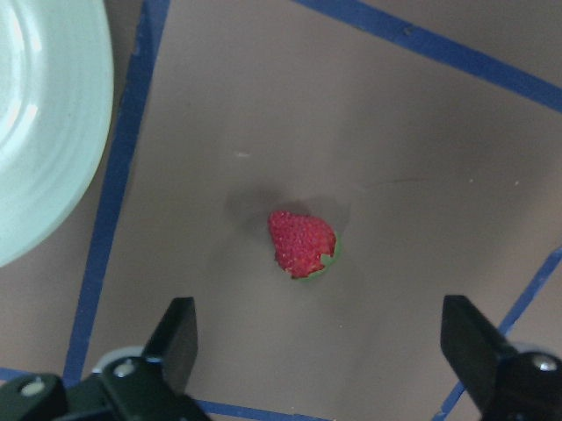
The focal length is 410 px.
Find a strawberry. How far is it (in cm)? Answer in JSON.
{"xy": [305, 241], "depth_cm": 19.4}
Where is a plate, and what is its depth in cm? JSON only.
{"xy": [55, 41], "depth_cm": 15.2}
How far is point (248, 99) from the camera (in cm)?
17.9
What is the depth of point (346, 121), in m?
0.19
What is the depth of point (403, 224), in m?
0.22
